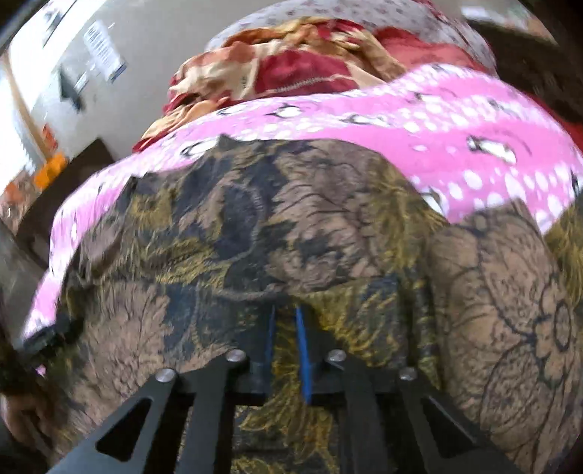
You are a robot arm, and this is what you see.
Prompt: What is the distance between the camera and the patterned garment at 295,227, in meters?
Response: 0.125

Prompt: Need to know how much deeper point 146,377 is than point 420,368. [meters]
Response: 0.036

Prompt: From the camera, how far is point 334,216, in meters?
Response: 0.119

Prompt: How far is point 345,240 from where the picture was taken, in meters?
Response: 0.111

Prompt: Say the depth of point 406,171. [meters]
Response: 0.137

Prompt: Find the depth of point 214,341. [meters]
Response: 0.107

Prompt: Depth reading at point 220,316, in meters?
Response: 0.116

Prompt: Give me the direct distance from the patterned garment at 295,227 to point 146,377. [meters]
Response: 0.136

